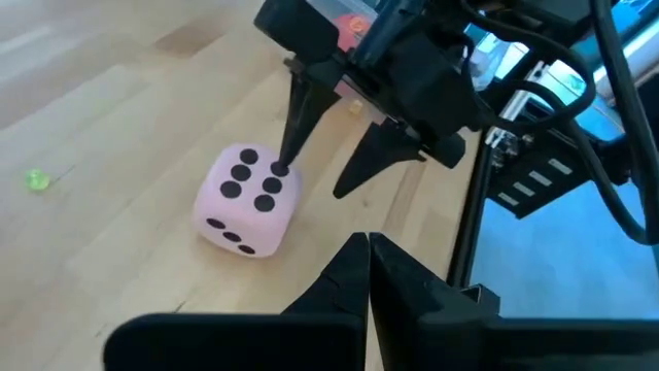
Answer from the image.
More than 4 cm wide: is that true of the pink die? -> Yes.
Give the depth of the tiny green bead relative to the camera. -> 31 cm.
